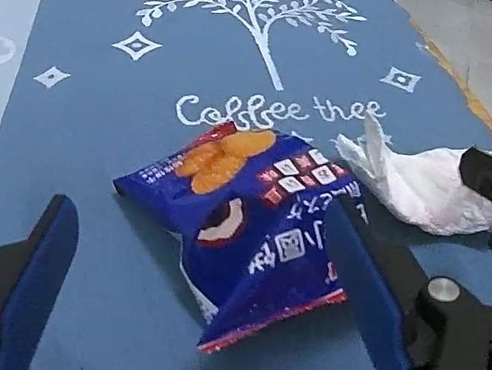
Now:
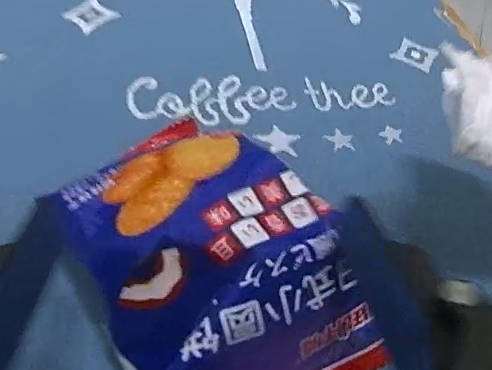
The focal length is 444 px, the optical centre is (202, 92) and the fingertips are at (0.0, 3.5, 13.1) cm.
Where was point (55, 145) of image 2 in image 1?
[120, 143]
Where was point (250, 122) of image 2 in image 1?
[274, 128]
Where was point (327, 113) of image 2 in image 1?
[332, 122]
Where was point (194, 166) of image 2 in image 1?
[244, 148]
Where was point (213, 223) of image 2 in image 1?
[265, 180]
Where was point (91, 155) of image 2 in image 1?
[151, 149]
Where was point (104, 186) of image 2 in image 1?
[174, 166]
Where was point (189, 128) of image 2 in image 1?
[232, 129]
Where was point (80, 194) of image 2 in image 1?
[155, 173]
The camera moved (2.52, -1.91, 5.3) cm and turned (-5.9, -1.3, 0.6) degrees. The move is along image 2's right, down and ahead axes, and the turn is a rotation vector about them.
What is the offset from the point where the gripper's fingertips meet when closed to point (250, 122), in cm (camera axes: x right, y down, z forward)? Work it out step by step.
In image 1: (274, 128)
Lens distortion: small
Corrected for the turn = (274, 128) rotated by (5.9, 1.3, -0.6) degrees = (284, 81)
Parallax in y = 81 - 122 = -41 px
Pixels from centre = 81 - 92 = -11 px
Depth = (focal length · move down - pixels from centre · move ahead) / parallax = (444 · (-1.91) - (-11) · 5.3) / (-41) = (-848.04 - (-58.3)) / (-41) = -789.74 / (-41) = 19.3 cm
Right of the camera = (x - centre x) · depth / focal length = (250 - 202) · 19.3 / 444 = 2.1 cm
Down from the camera = (y - centre y) · depth / focal length = (122 - 92) · 19.3 / 444 = 1.3 cm
From the fingertips = (right, down, depth) - fingertips = (2.1, 1.3, 19.3) - (0.0, 3.5, 13.1) = (2.1, -2.2, 6.2) cm
Would closing now pinch that exact spot? no
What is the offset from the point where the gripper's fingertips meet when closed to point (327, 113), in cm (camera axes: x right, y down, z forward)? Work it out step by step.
In image 1: (332, 122)
Lens distortion: small
Corrected for the turn = (332, 122) rotated by (5.9, 1.3, -0.6) degrees = (343, 75)
Parallax in y = 75 - 113 = -38 px
Pixels from centre = 75 - 92 = -17 px
Depth = (focal length · move down - pixels from centre · move ahead) / parallax = (444 · (-1.91) - (-17) · 5.3) / (-38) = (-848.04 - (-90.1)) / (-38) = -757.94 / (-38) = 19.9 cm
Right of the camera ≈ 5.8 cm
Down from the camera ≈ 1.0 cm
From the fingertips = (right, down, depth) - fingertips = (5.8, 1.0, 19.9) - (0.0, 3.5, 13.1) = (5.8, -2.5, 6.8) cm
Would closing now pinch that exact spot? no
